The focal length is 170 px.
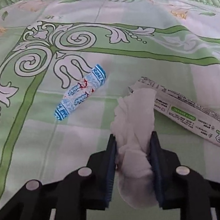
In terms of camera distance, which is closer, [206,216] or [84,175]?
[206,216]

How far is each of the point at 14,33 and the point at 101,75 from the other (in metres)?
0.244

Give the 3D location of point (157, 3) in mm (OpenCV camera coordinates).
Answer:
(112, -265, 361)

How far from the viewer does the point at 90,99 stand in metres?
0.217

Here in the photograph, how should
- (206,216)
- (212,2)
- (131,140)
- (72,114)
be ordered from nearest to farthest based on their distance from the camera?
(206,216)
(131,140)
(72,114)
(212,2)

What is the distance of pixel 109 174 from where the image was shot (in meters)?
0.085

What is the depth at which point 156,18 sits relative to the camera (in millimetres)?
319

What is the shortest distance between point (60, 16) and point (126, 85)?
0.789 feet

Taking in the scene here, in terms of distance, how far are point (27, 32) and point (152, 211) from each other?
0.371 meters

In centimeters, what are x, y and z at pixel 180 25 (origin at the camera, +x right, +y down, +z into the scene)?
(14.0, -17.1, 29.7)

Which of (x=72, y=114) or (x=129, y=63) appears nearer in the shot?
(x=72, y=114)

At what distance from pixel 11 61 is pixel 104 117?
0.196m

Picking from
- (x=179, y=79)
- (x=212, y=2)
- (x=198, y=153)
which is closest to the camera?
(x=198, y=153)

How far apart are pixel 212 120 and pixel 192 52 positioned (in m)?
0.134

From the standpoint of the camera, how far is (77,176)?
0.078 m

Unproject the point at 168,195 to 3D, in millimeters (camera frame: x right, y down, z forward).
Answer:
(24, 38, 65)

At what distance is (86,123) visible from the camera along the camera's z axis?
7.90 inches

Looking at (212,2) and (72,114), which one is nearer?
(72,114)

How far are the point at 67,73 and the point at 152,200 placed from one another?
20.4 cm

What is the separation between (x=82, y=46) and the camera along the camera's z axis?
0.272 m

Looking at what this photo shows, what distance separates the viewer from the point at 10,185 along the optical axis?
0.158m

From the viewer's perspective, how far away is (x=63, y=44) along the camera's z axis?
0.275m

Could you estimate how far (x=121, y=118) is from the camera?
0.129 m
